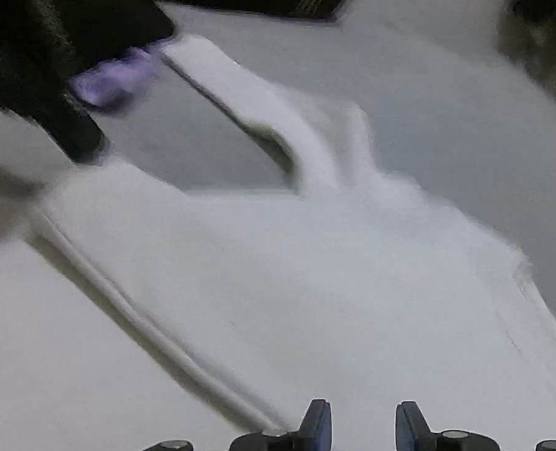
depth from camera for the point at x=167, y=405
Roughly 17.6 cm

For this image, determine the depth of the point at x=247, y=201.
Roughly 30.3 cm

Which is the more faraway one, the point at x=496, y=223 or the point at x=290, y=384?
The point at x=496, y=223

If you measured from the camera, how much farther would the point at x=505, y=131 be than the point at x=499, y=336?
Roughly 45.9 cm

